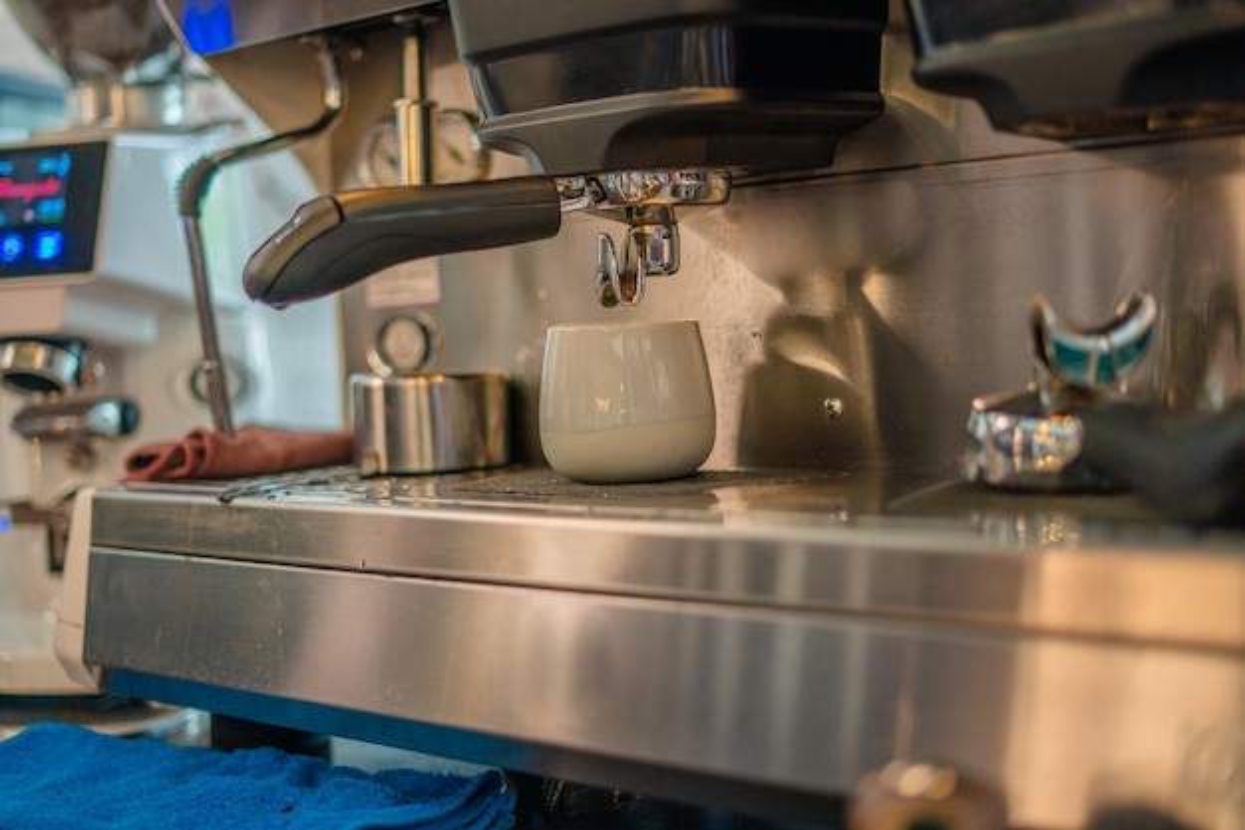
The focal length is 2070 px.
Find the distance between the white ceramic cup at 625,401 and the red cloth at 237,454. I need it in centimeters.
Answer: Approximately 26.2cm
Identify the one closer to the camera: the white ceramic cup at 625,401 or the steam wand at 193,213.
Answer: The white ceramic cup
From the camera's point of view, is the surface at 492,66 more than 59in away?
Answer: No
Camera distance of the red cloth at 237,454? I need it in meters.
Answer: Approximately 1.170m
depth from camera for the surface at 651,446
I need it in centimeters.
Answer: Approximately 103.3cm
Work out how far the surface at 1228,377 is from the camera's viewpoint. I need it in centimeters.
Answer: Approximately 96.7cm
